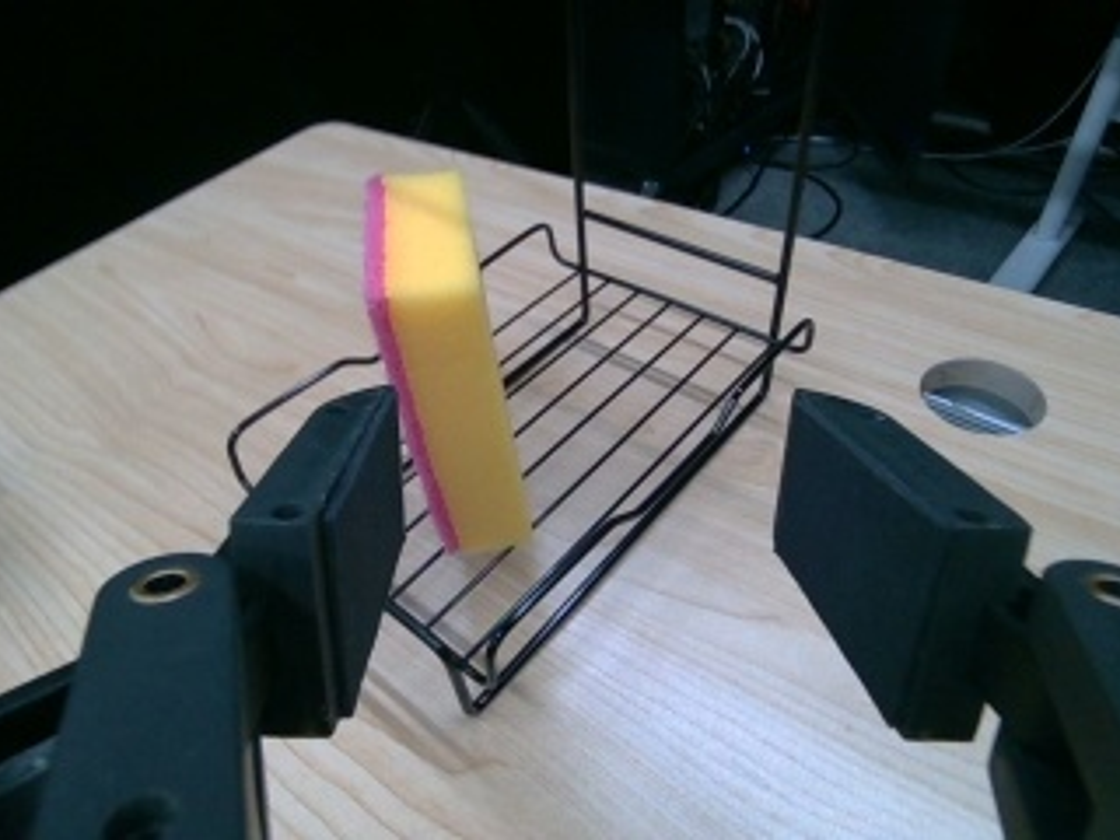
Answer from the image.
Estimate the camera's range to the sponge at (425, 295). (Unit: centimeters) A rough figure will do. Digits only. 19
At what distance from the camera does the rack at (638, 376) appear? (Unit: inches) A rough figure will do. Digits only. 15
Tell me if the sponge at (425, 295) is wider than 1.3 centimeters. yes
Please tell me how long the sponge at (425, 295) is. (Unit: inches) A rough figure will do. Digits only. 5
